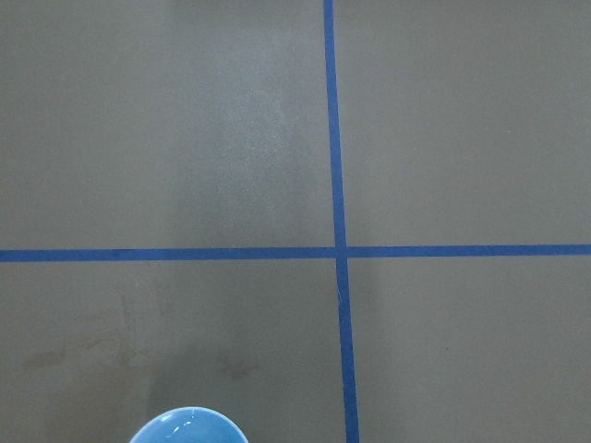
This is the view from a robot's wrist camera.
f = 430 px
Quick check: how far is the surface at (439, 20) from the surface at (408, 377) in cm?
=> 37.3 centimetres
Determine whether the surface at (295, 158) is positioned at a distance of less than 20 centimetres from the camera. Write 1 for yes and 0 for no.
=> 0
What's the z-distance of the surface at (116, 188) from the camera in cm?
=> 37.2 centimetres
